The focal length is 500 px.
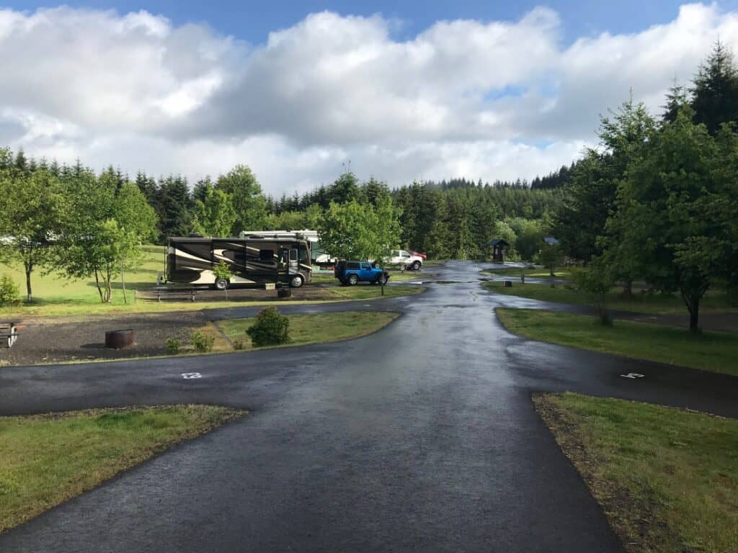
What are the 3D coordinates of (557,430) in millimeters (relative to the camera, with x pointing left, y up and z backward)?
(-3100, -2543, -8203)

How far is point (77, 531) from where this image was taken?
5.06 m

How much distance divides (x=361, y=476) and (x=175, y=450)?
2.88 m

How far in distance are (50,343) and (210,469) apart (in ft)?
45.1

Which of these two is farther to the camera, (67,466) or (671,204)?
(671,204)

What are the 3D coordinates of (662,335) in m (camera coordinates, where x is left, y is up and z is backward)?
(-11.30, -2.26, -19.19)

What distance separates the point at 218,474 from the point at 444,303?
23102 mm

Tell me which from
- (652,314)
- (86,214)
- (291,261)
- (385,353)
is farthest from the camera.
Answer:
(291,261)

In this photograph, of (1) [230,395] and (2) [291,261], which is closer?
(1) [230,395]

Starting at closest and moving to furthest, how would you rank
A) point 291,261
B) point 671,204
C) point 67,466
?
point 67,466
point 671,204
point 291,261

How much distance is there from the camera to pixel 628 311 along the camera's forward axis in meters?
27.0

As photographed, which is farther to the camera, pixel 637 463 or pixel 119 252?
pixel 119 252

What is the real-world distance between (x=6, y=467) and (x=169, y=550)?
3397 millimetres

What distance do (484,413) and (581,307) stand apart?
860 inches

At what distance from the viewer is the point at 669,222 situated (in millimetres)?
18688

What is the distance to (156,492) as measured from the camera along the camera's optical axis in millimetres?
5934

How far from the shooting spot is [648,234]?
19.0m

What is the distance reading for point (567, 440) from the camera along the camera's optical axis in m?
7.77

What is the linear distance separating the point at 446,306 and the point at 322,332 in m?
9.87

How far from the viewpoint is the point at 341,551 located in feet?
15.4

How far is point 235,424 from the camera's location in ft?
27.9

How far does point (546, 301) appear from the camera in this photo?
31469 millimetres

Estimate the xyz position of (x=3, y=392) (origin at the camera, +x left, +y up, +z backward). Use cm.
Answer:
(773, -246, -1055)
